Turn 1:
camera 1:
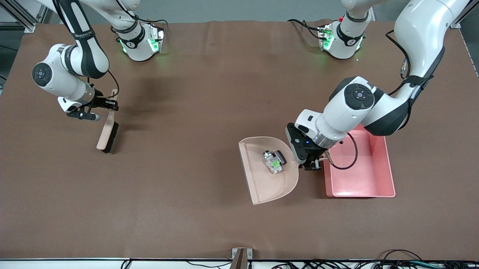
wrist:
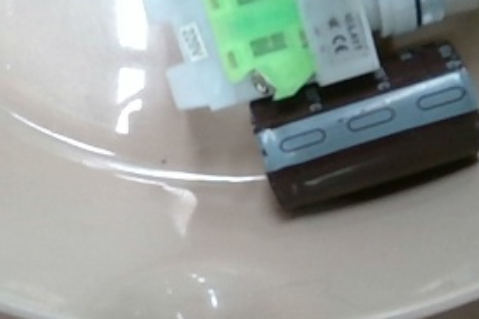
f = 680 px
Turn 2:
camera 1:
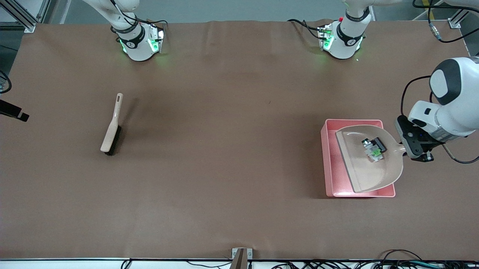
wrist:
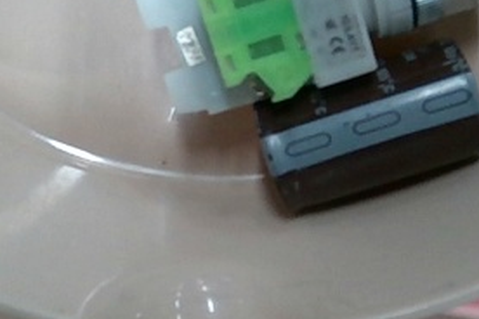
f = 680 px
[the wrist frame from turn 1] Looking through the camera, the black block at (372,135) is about 0.178 metres away.
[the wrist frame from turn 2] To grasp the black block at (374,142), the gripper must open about 0.029 metres.
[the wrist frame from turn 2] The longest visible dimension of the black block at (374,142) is 0.058 metres.
